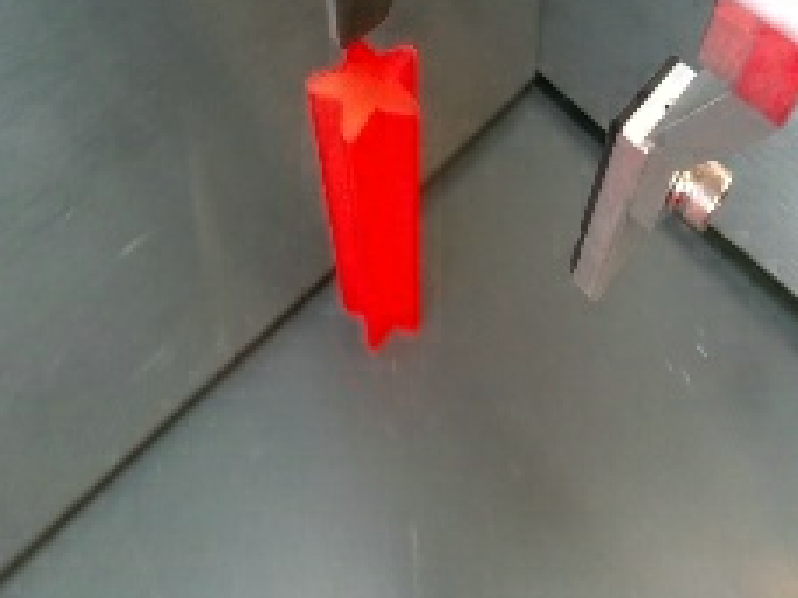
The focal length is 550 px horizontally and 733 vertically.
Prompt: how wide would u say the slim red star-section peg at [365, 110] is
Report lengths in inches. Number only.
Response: 1.3

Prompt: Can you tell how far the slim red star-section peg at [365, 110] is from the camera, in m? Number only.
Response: 0.162

